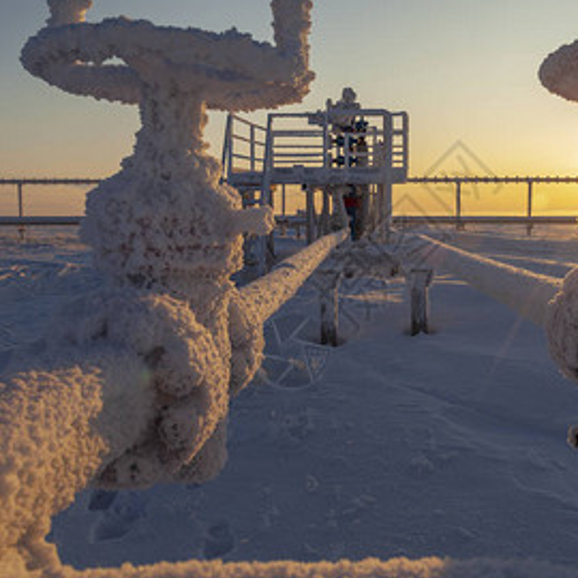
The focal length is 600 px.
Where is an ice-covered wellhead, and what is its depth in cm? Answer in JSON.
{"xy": [176, 193], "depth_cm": 91.5}
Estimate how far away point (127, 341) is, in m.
0.757
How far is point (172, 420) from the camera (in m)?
0.790
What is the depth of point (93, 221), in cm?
90.2
